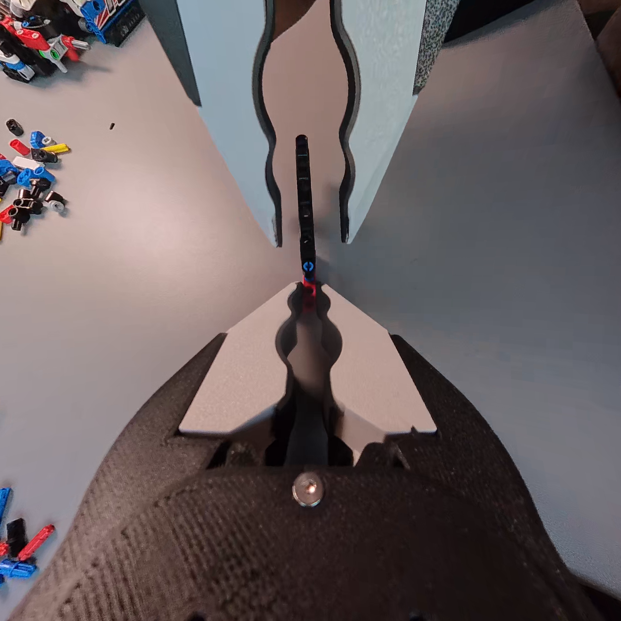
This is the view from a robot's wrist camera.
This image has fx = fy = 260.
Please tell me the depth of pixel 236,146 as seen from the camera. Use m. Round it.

roughly 0.10 m

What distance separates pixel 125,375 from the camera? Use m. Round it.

roughly 0.15 m

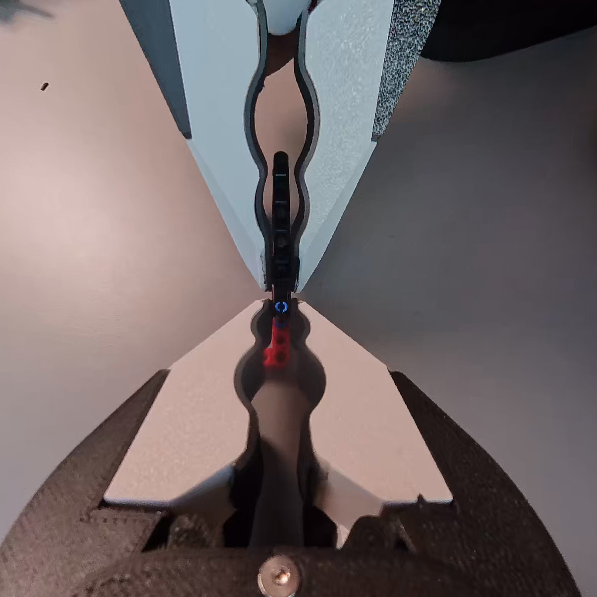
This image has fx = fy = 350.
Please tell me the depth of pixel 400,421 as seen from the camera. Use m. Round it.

roughly 0.08 m

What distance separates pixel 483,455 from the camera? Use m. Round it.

roughly 0.07 m

